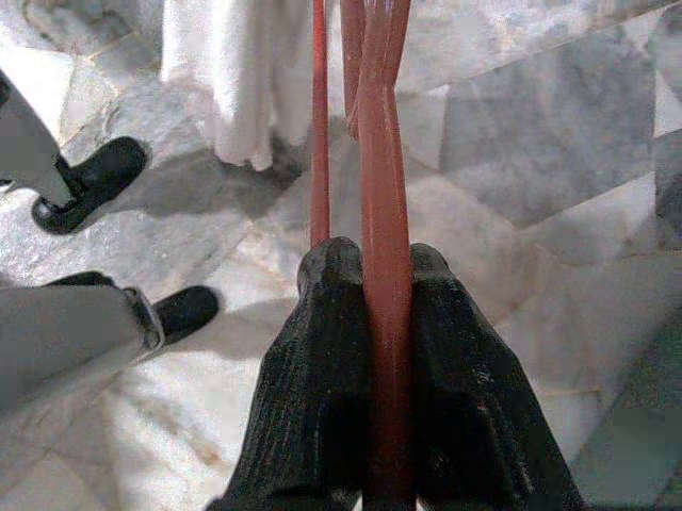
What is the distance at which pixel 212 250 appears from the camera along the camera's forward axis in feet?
2.224

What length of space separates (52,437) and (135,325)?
0.437 metres

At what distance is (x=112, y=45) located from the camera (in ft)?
2.225

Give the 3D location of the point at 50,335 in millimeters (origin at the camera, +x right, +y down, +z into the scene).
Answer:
(-177, 51, 257)

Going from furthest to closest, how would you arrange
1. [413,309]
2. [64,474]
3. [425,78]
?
1. [425,78]
2. [64,474]
3. [413,309]

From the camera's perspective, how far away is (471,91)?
0.793 meters

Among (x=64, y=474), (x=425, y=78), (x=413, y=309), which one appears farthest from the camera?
(x=425, y=78)

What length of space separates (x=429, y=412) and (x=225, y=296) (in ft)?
2.136

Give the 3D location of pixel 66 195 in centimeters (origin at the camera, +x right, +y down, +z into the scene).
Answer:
(-38.1, -7.7, 58.6)

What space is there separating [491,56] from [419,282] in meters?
0.865

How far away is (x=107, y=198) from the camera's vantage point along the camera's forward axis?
64.8 centimetres

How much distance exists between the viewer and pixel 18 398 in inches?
8.64

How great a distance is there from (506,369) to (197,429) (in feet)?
2.306

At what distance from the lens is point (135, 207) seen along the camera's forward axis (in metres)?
0.663

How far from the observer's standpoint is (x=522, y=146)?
2.633 ft

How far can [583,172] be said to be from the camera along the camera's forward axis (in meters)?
0.823

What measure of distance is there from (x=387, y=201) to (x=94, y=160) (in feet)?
2.247

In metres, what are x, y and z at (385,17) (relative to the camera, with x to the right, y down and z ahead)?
(0.008, -0.047, 0.087)

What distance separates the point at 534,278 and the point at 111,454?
0.758 metres

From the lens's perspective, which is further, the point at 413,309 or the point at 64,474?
the point at 64,474

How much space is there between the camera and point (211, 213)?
68.2 centimetres

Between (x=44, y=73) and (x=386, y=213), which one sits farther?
(x=44, y=73)

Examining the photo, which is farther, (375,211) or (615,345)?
(615,345)
